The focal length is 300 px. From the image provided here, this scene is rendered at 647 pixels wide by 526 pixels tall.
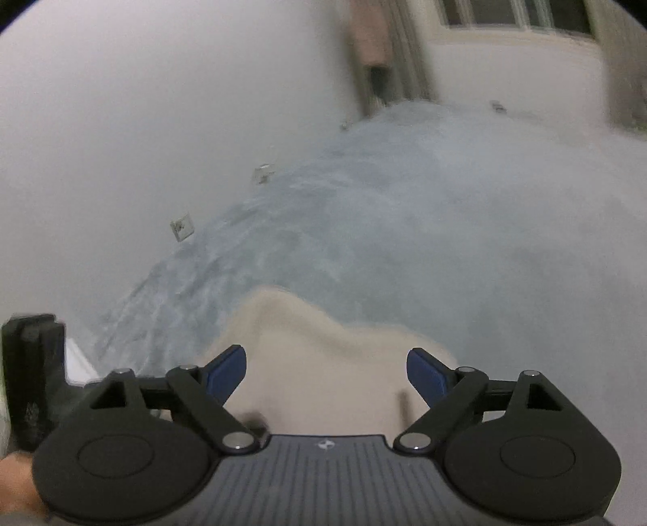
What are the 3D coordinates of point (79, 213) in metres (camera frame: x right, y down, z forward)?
(-0.848, -0.234, 0.759)

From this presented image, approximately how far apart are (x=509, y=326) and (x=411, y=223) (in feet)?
0.67

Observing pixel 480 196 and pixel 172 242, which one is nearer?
pixel 480 196

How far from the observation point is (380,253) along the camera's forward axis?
1.136 feet

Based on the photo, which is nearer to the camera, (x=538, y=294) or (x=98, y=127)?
(x=538, y=294)

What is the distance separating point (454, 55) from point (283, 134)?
152.7cm

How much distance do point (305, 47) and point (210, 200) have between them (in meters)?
1.24

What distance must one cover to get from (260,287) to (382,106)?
224.6 cm

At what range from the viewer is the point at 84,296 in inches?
32.43

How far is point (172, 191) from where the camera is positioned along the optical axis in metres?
1.08

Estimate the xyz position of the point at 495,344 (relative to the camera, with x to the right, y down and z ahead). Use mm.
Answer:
(141, 52, 215)

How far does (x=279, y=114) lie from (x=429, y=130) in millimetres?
1023

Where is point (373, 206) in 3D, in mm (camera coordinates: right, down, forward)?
(74, -113, 445)

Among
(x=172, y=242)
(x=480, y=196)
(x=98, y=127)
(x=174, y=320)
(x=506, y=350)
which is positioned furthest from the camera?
(x=172, y=242)

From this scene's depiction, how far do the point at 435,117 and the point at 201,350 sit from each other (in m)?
1.04

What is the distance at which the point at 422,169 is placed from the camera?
20.95 inches

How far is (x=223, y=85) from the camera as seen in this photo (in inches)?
44.89

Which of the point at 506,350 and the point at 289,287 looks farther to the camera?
the point at 289,287

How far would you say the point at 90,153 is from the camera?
0.74m

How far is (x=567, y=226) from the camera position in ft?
0.98

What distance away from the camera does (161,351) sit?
29.4cm

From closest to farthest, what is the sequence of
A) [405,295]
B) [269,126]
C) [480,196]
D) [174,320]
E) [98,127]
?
[405,295], [174,320], [480,196], [98,127], [269,126]

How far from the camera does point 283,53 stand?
54.20 inches
